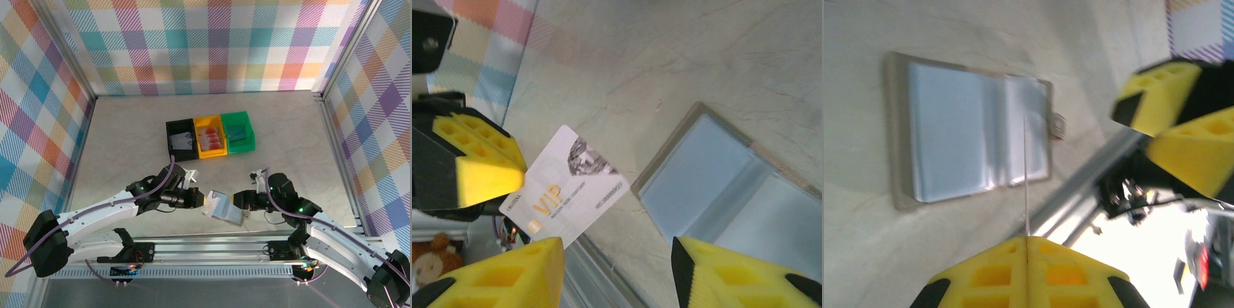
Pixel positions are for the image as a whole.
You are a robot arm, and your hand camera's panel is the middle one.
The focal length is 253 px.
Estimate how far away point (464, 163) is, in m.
0.14
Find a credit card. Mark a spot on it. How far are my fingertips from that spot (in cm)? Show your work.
Where the fingertips would meet: at (618, 249), depth ≈ 9.3 cm
Credit card: at (566, 186), depth ≈ 15.7 cm
Ahead = object depth − fingertip depth = 15.7 − 9.3 = 6.4 cm
Right of the fingertips ≈ -3.1 cm
Down from the fingertips ≈ -1.5 cm
Straight-line distance = √(ahead² + right² + down²) = √(6.4² + (-3.1)² + (-1.5)²) = 7.3 cm
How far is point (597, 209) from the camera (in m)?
0.16
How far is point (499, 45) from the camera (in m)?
0.65
